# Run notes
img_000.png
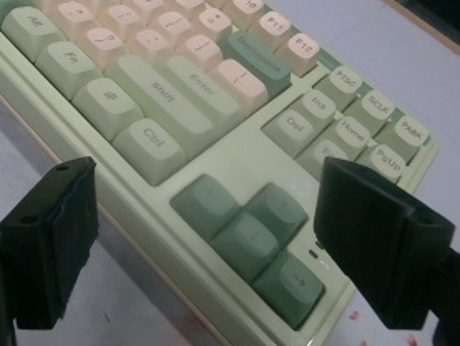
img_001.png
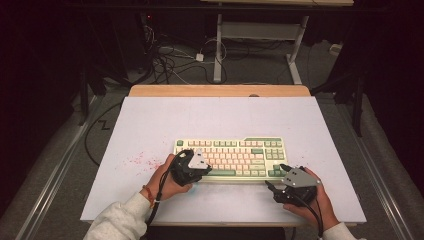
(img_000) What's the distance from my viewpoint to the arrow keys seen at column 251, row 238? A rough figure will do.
About 5 in.
